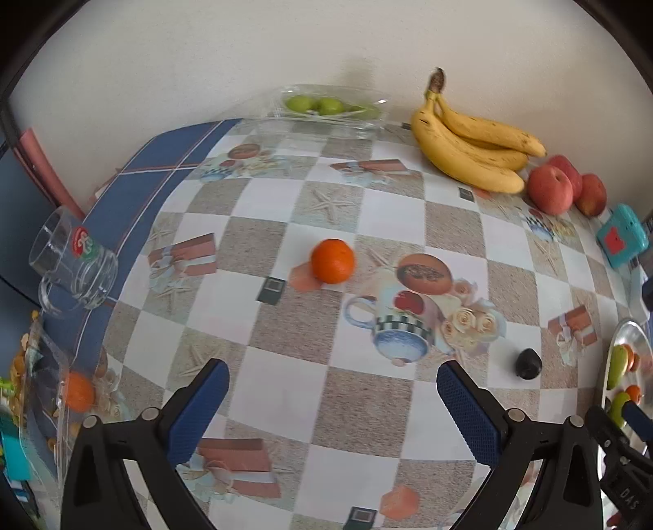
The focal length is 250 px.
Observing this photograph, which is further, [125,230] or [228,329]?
[125,230]

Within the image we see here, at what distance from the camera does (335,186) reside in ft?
0.851

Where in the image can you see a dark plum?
(529, 364)

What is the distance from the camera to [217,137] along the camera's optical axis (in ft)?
1.136

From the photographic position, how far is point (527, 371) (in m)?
0.152

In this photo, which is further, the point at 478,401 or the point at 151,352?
the point at 151,352

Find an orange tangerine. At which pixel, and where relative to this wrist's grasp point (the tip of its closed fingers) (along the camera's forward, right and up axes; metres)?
(333, 261), offset (0.061, 0.002, 0.054)

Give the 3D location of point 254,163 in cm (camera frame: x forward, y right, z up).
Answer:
(29.4, -10.2, 16.5)

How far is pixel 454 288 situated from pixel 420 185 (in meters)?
0.132

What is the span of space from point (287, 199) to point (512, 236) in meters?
0.256

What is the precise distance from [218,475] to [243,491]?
0.023 metres

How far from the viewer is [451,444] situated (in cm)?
14.8

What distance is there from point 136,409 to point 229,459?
0.107m

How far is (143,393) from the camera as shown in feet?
0.554

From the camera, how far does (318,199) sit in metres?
0.251

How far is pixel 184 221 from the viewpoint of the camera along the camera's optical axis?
9.82 inches

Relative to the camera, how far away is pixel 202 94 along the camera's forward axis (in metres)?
0.335

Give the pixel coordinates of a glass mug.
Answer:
(72, 261)

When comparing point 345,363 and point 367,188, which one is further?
point 367,188

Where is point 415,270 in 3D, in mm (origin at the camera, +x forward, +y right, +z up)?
(215, 76, 15)
